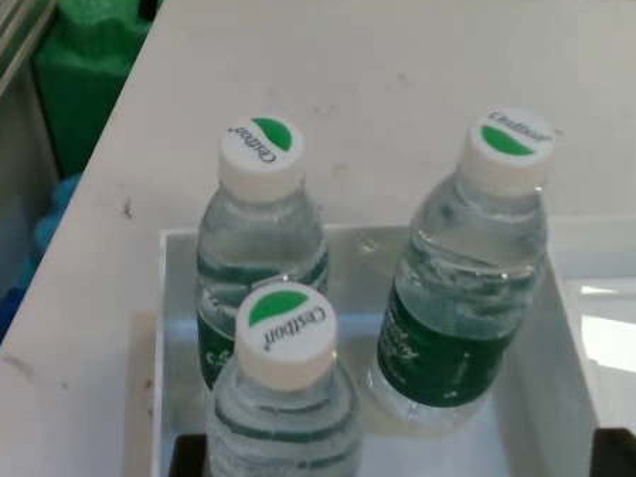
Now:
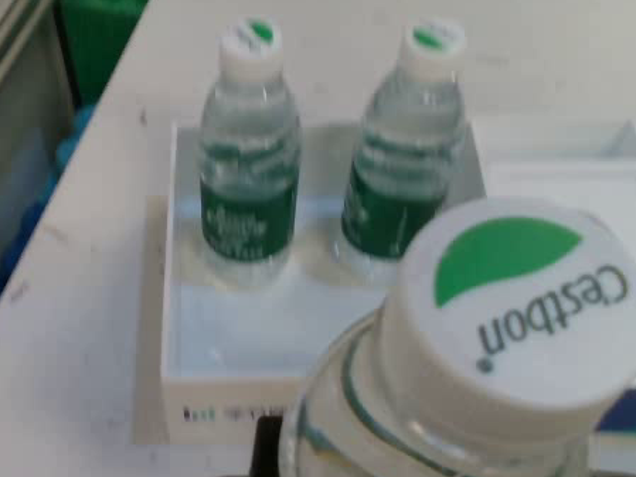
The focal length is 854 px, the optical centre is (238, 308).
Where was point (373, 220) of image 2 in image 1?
[423, 361]
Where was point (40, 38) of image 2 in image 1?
[14, 96]
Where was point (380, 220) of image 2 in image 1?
[433, 362]
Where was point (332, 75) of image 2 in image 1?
[352, 152]
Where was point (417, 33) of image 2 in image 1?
[487, 132]
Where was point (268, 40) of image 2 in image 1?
[285, 145]
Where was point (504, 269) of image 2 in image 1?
out of view
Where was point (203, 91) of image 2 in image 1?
[198, 174]
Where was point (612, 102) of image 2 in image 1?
out of view
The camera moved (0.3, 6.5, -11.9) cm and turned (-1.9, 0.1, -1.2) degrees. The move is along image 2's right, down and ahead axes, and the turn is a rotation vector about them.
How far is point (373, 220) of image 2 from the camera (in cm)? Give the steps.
In image 1: (423, 361)
Lens distortion: small
With the camera's turn undone = (423, 361) rotated by (1.9, -0.1, 1.2) degrees = (420, 336)
Shift in y = 336 - 220 = 116 px
Pixels from centre = 336 - 308 = 28 px
Depth = (focal length * move down - pixels from centre * move ahead) / shift = (854 * 6.5 - 28 * (-11.9)) / 116 = (5551 - (-333.2)) / 116 = 5884.2 / 116 = 50.7 cm
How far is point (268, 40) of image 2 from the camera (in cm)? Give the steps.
In image 1: (285, 145)
Lens distortion: small
With the camera's turn undone = (285, 145) rotated by (1.9, -0.1, 1.2) degrees = (288, 116)
Shift in y = 116 - 40 = 76 px
Pixels from centre = 116 - 308 = -192 px
Depth = (focal length * move down - pixels from centre * move ahead) / shift = (854 * 6.5 - (-192) * (-11.9)) / 76 = (5551 - 2284.8) / 76 = 3266.2 / 76 = 43.0 cm
